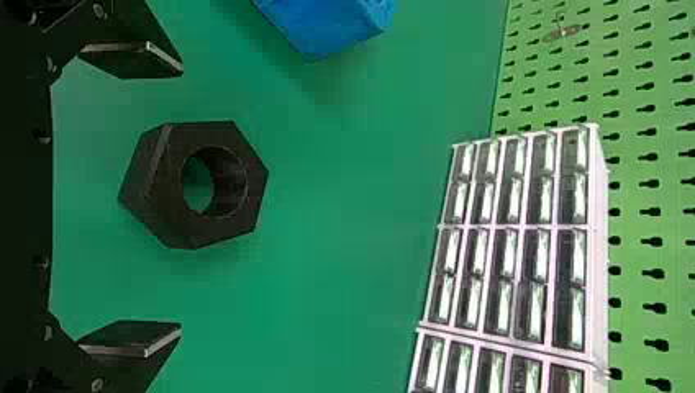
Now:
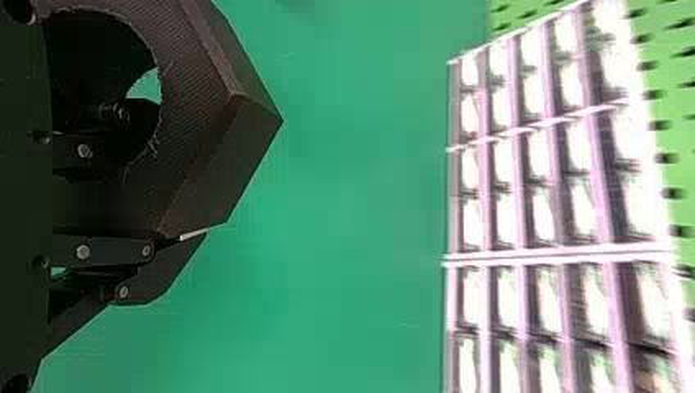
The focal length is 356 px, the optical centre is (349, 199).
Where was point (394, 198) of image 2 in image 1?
[383, 271]
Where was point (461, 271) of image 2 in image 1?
[428, 338]
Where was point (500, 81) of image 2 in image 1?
[491, 177]
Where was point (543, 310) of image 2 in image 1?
[490, 389]
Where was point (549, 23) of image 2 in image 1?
[538, 140]
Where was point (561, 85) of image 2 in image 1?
[540, 199]
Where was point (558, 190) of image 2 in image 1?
[519, 289]
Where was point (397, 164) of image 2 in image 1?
[391, 241]
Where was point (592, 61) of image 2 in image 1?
[566, 184]
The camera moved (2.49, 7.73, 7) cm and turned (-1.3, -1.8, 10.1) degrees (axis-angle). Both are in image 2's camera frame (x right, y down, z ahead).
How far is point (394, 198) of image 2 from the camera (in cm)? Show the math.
Same point in image 1: (383, 271)
Lens distortion: small
Corrected for the turn = (383, 271) rotated by (1.3, 1.8, -10.1) degrees = (406, 255)
Shift in y = 255 - 198 = 57 px
Pixels from centre = 255 - 199 = 56 px
Depth = (focal length * move down - pixels from centre * move ahead) / shift = (356 * 7.73 - 56 * 7) / 57 = (2751.88 - 392) / 57 = 2359.88 / 57 = 41.4 cm
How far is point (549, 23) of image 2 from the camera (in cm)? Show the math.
Same point in image 1: (538, 140)
Lens distortion: small
Corrected for the turn = (538, 140) rotated by (1.3, 1.8, -10.1) degrees = (539, 97)
Shift in y = 97 - 23 = 74 px
Pixels from centre = 97 - 199 = -102 px
Depth = (focal length * move down - pixels from centre * move ahead) / shift = (356 * 7.73 - (-102) * 7) / 74 = (2751.88 - (-714)) / 74 = 3465.88 / 74 = 46.8 cm
